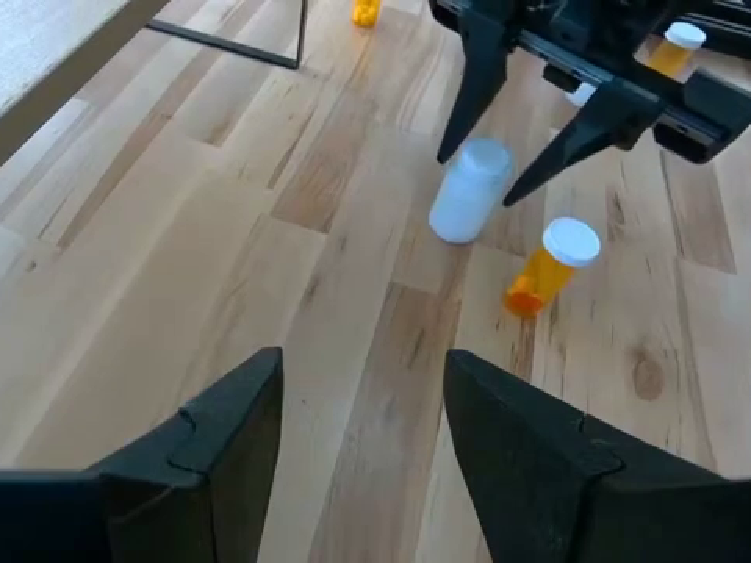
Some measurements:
Pulling the white cap at pixel (571,243) to centre it in the picture: is the leading edge its left or right side?

left

Which side should I shove the white cap at pixel (571,243) from, right or left, so it slides out of the frame across the more distant side edge?

right

